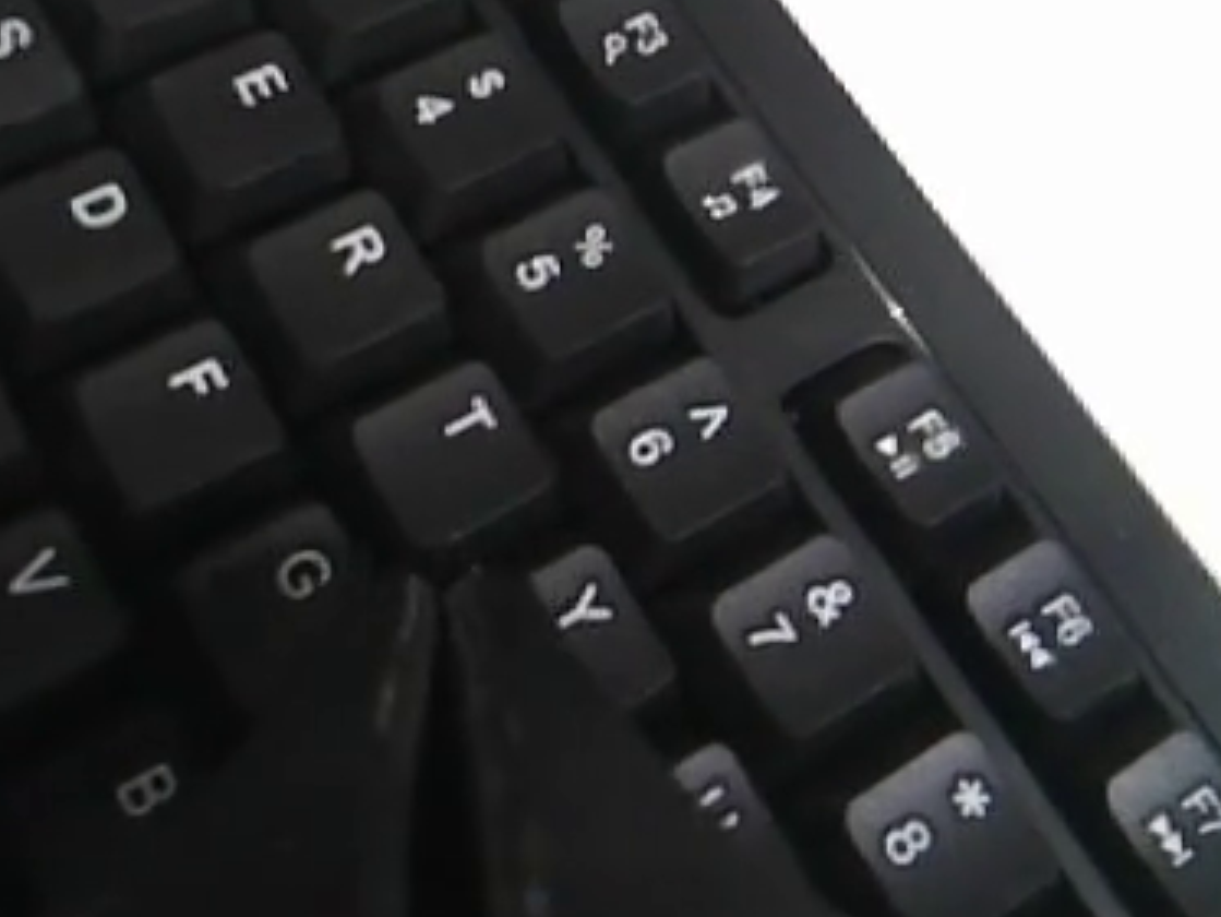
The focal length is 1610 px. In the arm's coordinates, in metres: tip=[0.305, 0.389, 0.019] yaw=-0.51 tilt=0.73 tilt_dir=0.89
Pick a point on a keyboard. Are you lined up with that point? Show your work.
Keyboard: pixel (73, 126)
Going straight down, the gripper lands at: (420, 785)
Error right in the picture ≈ -0.032 m
Error up in the picture ≈ 0.058 m
Picture right, in the arm's axes = (cos(yaw), sin(yaw)) = (cos(-0.51), sin(-0.51)) = (0.873, -0.488)
Picture up, in the arm's axes = (-sin(yaw), cos(yaw)) = (0.488, 0.873)
Move = error right × picture right + error up × picture up = -0.032 × (0.873, -0.488) + 0.058 × (0.488, 0.873) = (0.000, 0.066) m
Goal = tip + move = (0.305, 0.389) + (0.000, 0.066) = (0.305, 0.455) m
Length of the move = √(0.000² + 0.066²) = 0.066 m
Lined up (within 0.02 m)? 0.066 ≥ 0.02, so no
